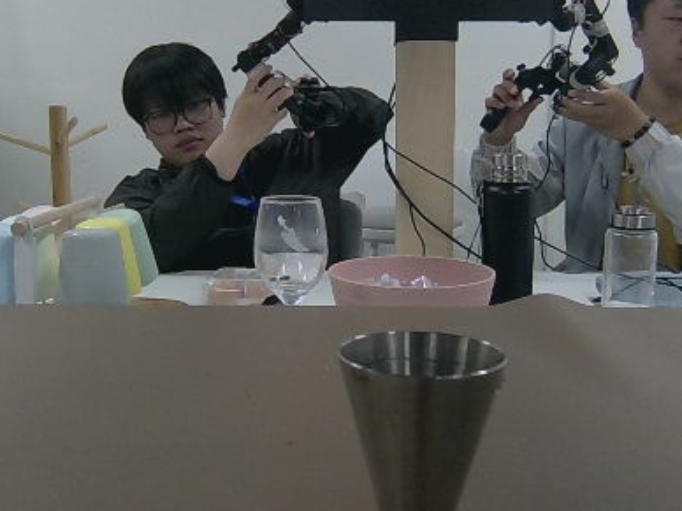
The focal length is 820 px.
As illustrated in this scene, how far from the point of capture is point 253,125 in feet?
4.517

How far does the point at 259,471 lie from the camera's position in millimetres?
423

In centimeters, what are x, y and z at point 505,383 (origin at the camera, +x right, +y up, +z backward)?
(11.1, -8.7, -55.7)

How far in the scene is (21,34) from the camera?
8.424ft

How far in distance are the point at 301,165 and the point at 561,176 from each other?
1.780 ft

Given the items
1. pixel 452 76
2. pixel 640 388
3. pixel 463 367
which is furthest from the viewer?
pixel 452 76

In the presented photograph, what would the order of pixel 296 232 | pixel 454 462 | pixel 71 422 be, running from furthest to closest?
pixel 296 232
pixel 71 422
pixel 454 462

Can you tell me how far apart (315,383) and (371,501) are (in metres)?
0.171

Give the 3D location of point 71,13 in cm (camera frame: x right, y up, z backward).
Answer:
(-85.1, 76.5, -256.0)

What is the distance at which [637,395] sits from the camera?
53.3cm

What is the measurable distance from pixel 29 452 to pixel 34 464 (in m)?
0.017

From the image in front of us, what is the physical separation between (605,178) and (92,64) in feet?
5.574

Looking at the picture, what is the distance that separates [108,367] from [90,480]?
183 millimetres

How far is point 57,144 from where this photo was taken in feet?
3.686

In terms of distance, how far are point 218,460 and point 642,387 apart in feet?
0.951

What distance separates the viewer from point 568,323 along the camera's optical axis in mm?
699

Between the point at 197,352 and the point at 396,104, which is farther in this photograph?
the point at 396,104

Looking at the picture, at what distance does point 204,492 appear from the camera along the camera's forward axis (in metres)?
0.401

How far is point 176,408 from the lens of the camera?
0.512 meters

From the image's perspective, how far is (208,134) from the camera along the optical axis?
1658 millimetres

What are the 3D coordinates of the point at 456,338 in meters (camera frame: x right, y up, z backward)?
(0.034, -0.025, -0.245)

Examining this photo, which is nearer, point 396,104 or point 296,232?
point 296,232

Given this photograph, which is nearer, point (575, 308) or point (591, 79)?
point (575, 308)
